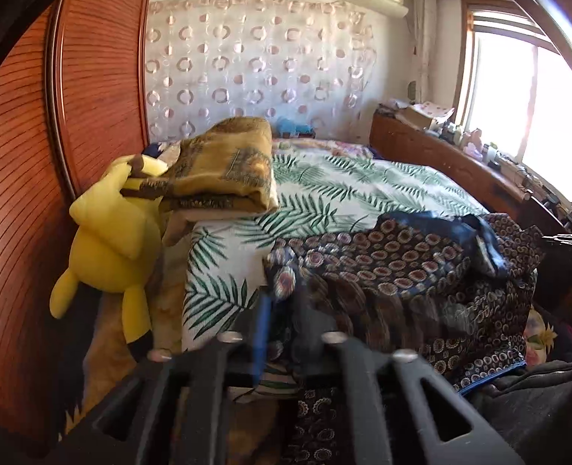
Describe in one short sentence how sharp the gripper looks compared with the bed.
The gripper is blurry, while the bed behind it is in sharper focus.
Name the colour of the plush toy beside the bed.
Yellow
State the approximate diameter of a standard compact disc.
About 12 centimetres
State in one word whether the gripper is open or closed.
Open
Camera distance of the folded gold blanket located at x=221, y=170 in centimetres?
29.9
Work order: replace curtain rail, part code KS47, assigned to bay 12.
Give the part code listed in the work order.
KS47
